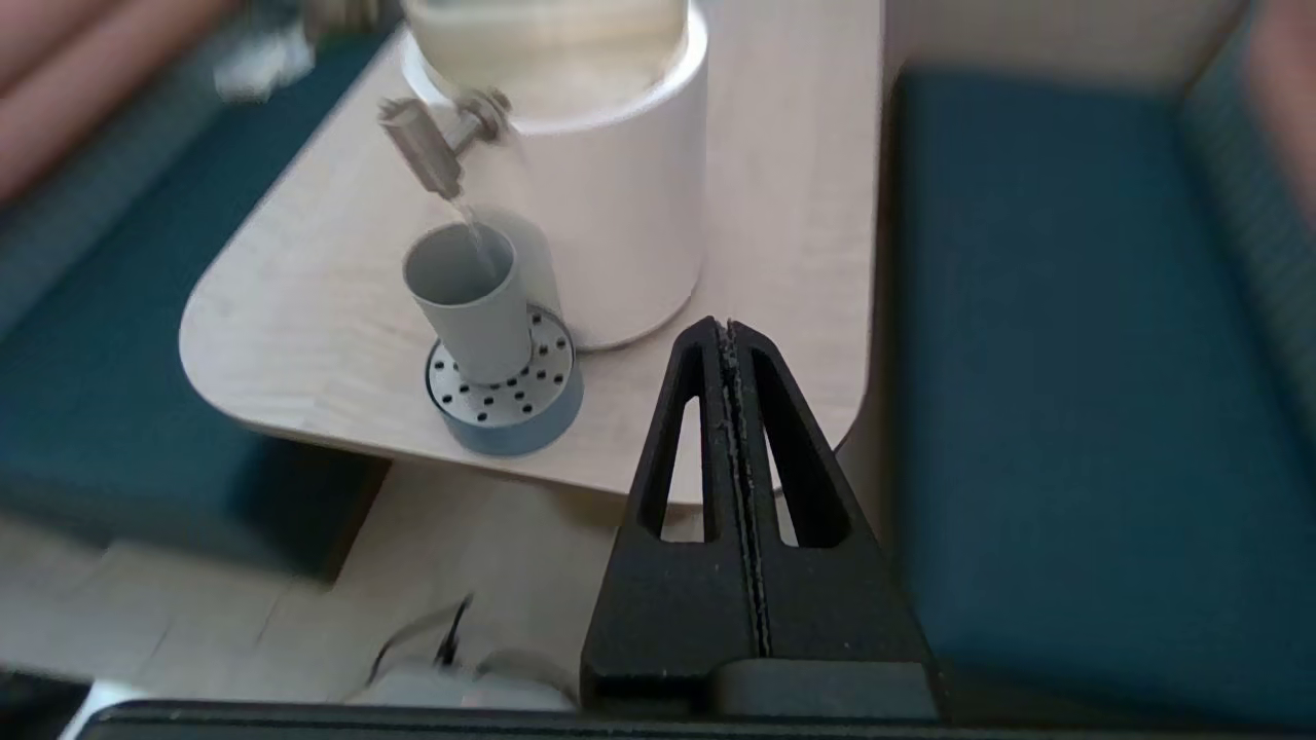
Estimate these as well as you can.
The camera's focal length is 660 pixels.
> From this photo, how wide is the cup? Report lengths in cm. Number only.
6.7
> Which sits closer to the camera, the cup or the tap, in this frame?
tap
